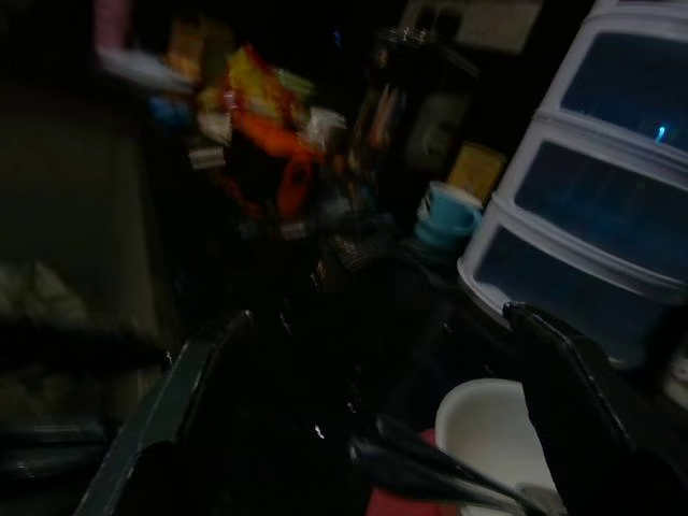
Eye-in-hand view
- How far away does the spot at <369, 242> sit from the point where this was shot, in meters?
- 0.540 meters
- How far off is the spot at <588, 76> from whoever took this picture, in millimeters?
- 443 millimeters
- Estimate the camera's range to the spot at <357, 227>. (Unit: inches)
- 22.8 inches
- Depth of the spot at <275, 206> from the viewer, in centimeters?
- 52.7 centimeters
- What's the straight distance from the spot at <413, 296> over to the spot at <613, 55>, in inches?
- 12.3 inches
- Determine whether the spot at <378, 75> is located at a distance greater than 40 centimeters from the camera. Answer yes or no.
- Yes
